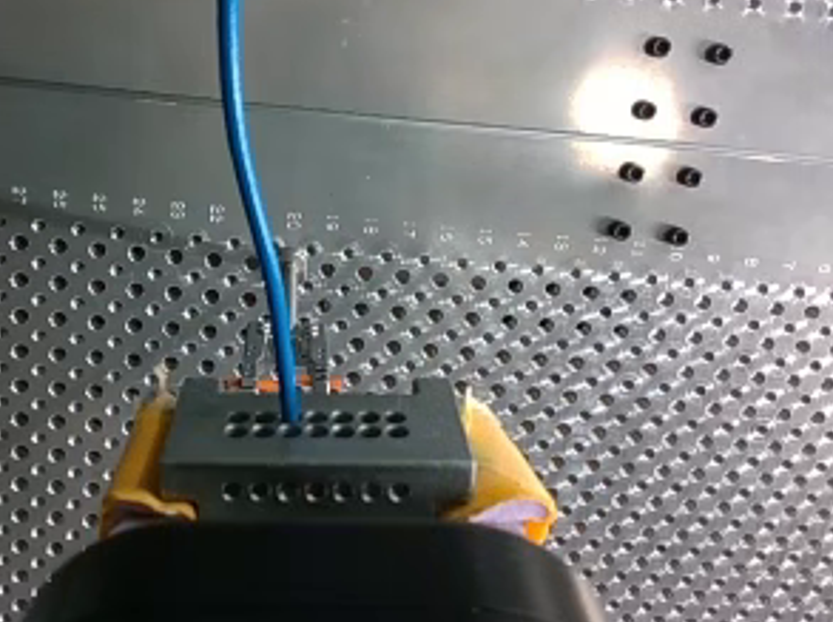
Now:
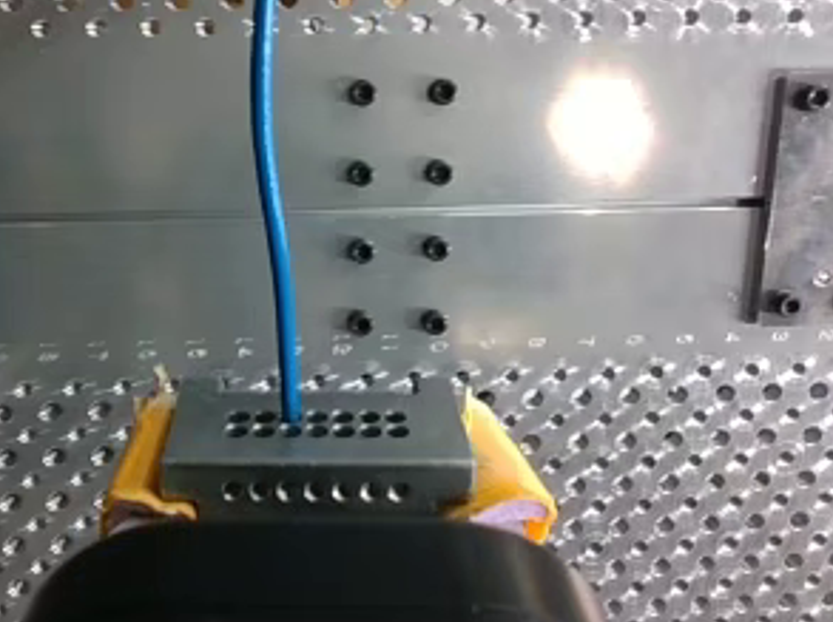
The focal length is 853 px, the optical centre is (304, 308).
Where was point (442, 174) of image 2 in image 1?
[708, 119]
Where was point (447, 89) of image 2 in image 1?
[725, 53]
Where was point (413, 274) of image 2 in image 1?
[668, 195]
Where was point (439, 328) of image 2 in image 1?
[680, 240]
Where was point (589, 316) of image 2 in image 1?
[796, 244]
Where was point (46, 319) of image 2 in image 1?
[379, 201]
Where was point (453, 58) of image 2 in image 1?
[732, 29]
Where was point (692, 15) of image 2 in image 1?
out of view
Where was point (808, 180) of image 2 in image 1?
out of view
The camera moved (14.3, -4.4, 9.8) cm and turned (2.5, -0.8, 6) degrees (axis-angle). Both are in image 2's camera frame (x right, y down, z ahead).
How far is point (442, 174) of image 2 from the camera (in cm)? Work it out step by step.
Match in image 1: (708, 119)
Lens distortion: small
With the camera's turn undone = (708, 119) rotated by (-2.5, 0.8, -6) degrees = (699, 115)
Disparity in x = 699 - 442 = 257 px
Pixels from centre = 699 - 304 = 395 px
Depth = (focal length × move right - pixels from centre × move ahead) / disparity = (853 × 14.3 - 395 × 9.8) / 257 = (12197.9 - 3871) / 257 = 8326.9 / 257 = 32.4 cm
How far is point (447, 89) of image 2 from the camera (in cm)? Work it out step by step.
Match in image 1: (725, 53)
Lens distortion: small
With the camera's turn undone = (725, 53) rotated by (-2.5, 0.8, -6) degrees = (707, 49)
Disparity in x = 707 - 447 = 260 px
Pixels from centre = 707 - 304 = 403 px
Depth = (focal length × move right - pixels from centre × move ahead) / disparity = (853 × 14.3 - 403 × 9.8) / 260 = (12197.9 - 3949.4) / 260 = 8248.5 / 260 = 31.7 cm
